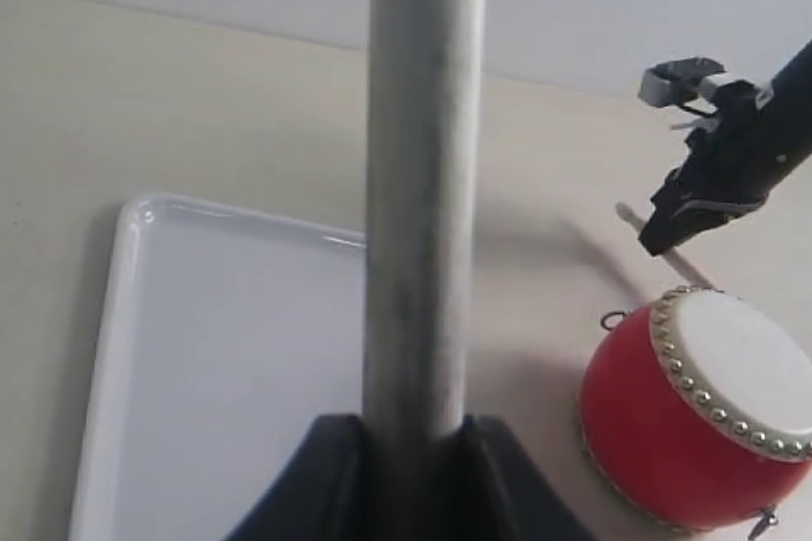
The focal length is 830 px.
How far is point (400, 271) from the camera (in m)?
0.099
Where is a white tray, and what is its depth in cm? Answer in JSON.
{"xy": [227, 376], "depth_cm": 46.7}
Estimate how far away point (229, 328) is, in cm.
49.1
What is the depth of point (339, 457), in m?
0.100
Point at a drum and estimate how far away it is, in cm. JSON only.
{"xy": [667, 430], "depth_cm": 47.4}
